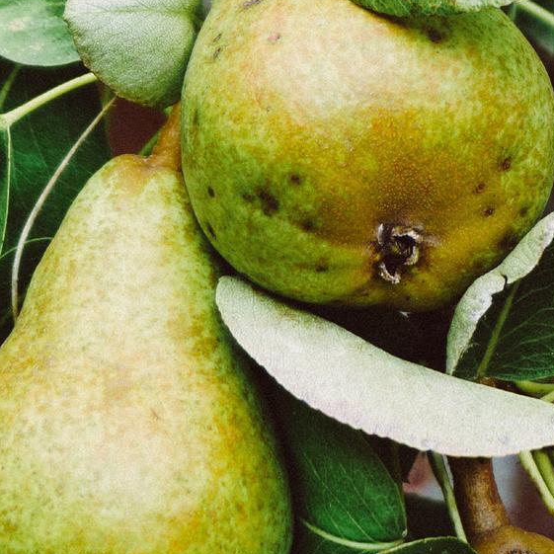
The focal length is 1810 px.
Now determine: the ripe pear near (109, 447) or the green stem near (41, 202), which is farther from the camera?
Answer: green stem
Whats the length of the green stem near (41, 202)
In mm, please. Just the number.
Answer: 50
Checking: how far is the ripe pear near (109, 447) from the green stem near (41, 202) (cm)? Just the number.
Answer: 7.0
